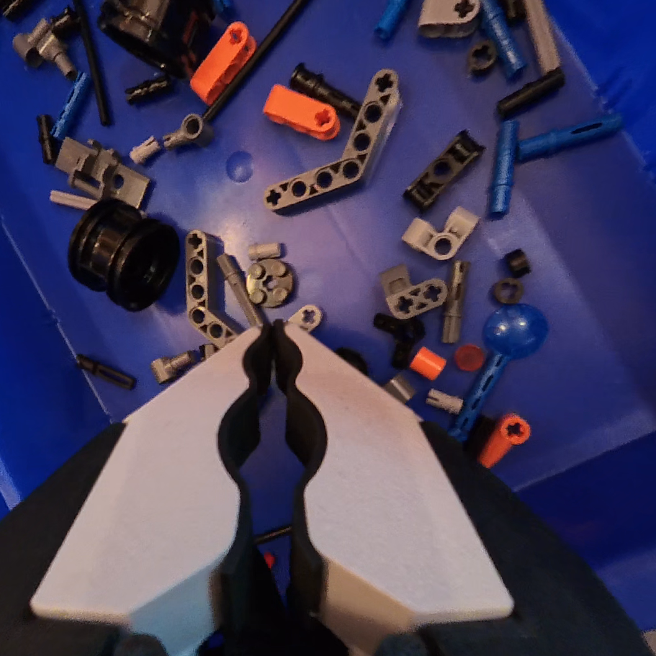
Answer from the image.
<question>Tell me if the round grey disc at (270, 283) is nearer to the camera than 10 in.</question>
<answer>Yep</answer>
<question>Estimate the distance from the camera to the grey angled beam at (352, 168).</question>
<answer>6.2 in</answer>
<question>The grey angled beam at (352, 168) is how far from the grey bent beam at (205, 293)?</question>
<answer>2.3 in</answer>
<question>Is pixel (193, 51) out past 4 in from the camera?</question>
<answer>Yep</answer>
<question>what depth is pixel (77, 185) at</question>
<answer>6.8 in</answer>
<question>How far does the camera sit from the black wheel hub at (125, 254)?</question>
<answer>5.7 in</answer>
<question>The black wheel hub at (125, 254) is how far from the round grey disc at (270, 283)?</question>
<answer>1.8 in</answer>
